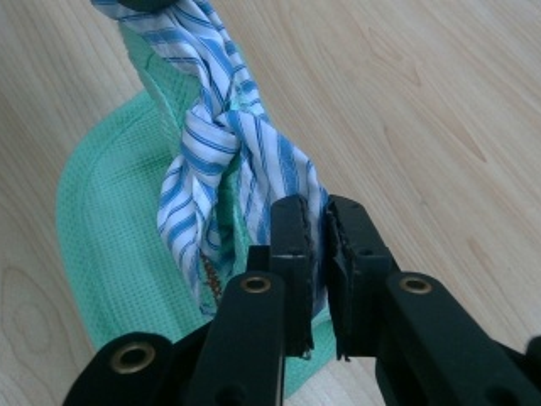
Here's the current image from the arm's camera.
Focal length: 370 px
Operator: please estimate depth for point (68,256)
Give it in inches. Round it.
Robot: Roughly 7 inches.
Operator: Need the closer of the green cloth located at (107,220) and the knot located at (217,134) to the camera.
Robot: The knot is closest.
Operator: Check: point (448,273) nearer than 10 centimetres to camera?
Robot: no
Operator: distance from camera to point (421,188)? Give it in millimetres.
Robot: Close to 229 millimetres.
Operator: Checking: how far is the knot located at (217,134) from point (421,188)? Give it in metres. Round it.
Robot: It comes to 0.17 metres.
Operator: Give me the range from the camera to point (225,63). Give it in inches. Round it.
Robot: Roughly 4 inches from the viewpoint.
